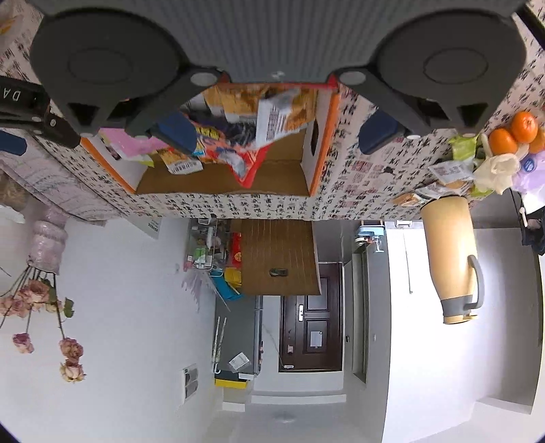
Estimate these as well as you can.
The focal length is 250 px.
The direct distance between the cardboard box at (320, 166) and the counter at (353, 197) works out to 0.27 m.
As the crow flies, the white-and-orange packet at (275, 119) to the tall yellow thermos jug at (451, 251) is 0.51 m.
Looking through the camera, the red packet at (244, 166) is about 0.31 m away.
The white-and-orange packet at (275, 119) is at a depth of 0.24 m.
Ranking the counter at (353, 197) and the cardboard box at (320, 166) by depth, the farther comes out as the counter.
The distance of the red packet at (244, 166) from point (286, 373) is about 4.68 m.
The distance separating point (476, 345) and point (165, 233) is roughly 3.49 m.
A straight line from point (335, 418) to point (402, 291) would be 2.32 m long.
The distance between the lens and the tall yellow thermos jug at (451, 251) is 0.49 m.
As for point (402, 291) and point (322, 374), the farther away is point (322, 374).
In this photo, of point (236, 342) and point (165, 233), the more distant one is point (236, 342).
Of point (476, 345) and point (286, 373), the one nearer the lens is point (476, 345).
